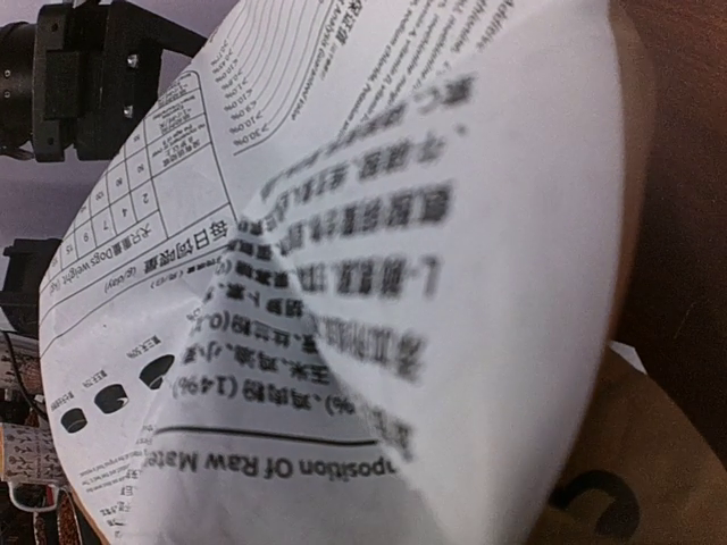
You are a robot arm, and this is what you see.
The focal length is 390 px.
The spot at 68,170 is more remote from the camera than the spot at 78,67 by 29 centimetres.
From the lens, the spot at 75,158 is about 39 centimetres away.
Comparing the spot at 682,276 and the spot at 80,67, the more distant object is the spot at 682,276.
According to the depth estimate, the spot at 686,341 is 12 centimetres from the camera.
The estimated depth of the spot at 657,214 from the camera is 14 centimetres.
